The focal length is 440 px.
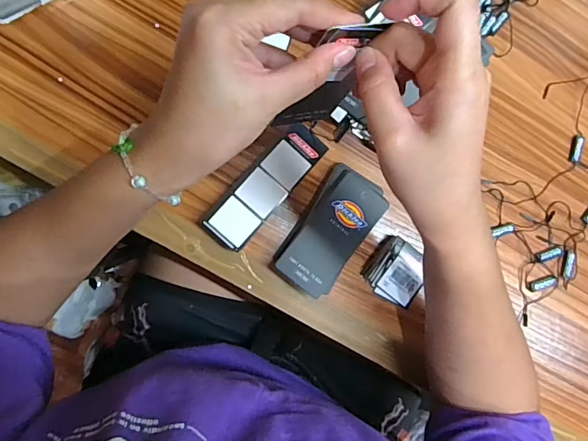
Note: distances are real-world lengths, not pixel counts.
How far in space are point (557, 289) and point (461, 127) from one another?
0.317 meters

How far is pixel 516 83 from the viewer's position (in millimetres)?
438

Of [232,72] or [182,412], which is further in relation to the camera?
[182,412]

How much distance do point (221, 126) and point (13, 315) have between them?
0.650 feet

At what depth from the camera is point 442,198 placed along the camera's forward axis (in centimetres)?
22.6

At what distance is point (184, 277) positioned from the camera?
481 millimetres

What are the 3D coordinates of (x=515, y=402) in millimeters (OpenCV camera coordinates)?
(166, 136, 326)

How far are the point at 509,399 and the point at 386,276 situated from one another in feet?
0.437

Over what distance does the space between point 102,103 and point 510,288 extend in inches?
16.72

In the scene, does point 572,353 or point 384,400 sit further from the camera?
point 384,400

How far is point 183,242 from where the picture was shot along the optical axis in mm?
389

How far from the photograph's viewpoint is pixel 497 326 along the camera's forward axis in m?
0.295

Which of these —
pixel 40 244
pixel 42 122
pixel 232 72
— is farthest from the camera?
pixel 42 122

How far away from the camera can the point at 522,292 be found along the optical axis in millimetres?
436

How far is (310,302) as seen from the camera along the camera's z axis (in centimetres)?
40.8

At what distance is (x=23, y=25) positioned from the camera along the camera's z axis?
0.373 m

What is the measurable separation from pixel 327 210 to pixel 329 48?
0.184 metres

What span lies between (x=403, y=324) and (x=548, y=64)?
30.1 centimetres

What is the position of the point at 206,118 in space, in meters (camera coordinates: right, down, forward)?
(-0.043, -0.050, 0.215)

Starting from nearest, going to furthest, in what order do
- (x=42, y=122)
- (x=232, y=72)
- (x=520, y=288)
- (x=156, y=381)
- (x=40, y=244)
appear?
(x=232, y=72)
(x=40, y=244)
(x=156, y=381)
(x=42, y=122)
(x=520, y=288)

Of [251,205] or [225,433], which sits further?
[251,205]

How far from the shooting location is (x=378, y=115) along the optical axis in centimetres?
21.9

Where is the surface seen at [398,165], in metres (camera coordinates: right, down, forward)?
(0.053, -0.028, 0.220)
